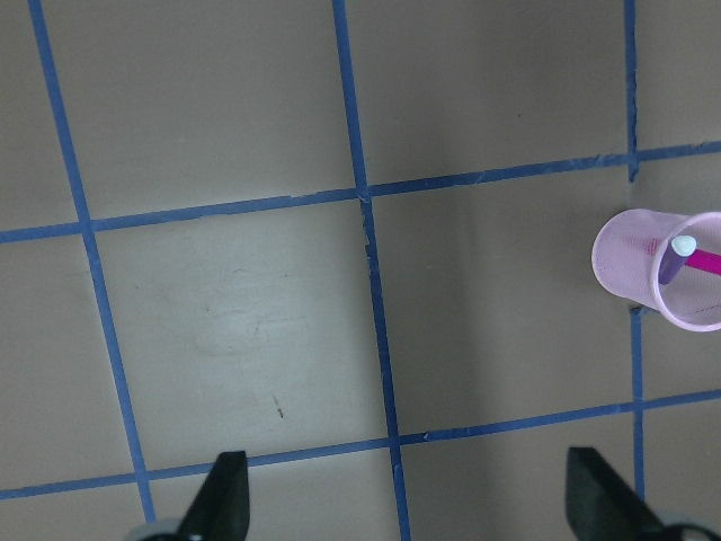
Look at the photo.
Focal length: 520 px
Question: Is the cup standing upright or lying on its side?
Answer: Lying on its side

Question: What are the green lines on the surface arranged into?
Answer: The lines are blue, and they form a grid.

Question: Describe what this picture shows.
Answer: A light pink cup with pen-like items inside lies on a greyish surface marked with a grid of blue lines, with dark gripper fingers at the bottom edge.

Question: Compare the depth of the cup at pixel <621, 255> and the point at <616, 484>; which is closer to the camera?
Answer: The cup at pixel <621, 255> and the point at <616, 484> differ in depth, and the closer of them is the point at <616, 484>.

